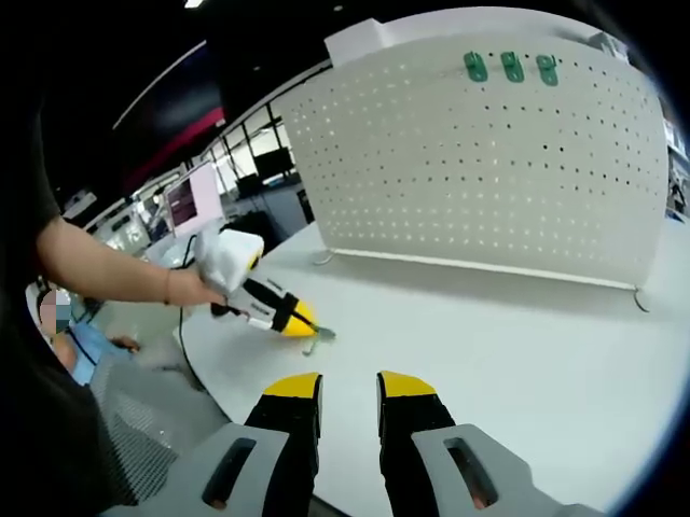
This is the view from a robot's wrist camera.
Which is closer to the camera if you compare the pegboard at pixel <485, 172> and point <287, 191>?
Comparing the pegboard at pixel <485, 172> and point <287, 191>, the smaller distance from the camera belongs to the pegboard at pixel <485, 172>.
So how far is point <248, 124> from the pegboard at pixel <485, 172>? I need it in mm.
The segment joining point <248, 124> and the pegboard at pixel <485, 172> has a length of 5564 mm.
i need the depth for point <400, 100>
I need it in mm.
In camera coordinates, point <400, 100> has a depth of 259 mm.
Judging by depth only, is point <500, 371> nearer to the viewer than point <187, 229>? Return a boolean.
true
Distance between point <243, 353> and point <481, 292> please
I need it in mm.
A string stretched from point <243, 353> to point <481, 292> would measure 379 mm.
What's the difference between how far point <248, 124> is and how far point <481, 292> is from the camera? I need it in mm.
The difference in camera distance, point <248, 124> minus point <481, 292>, is 3821 mm.
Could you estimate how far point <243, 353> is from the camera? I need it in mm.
The depth of point <243, 353> is 318 mm.
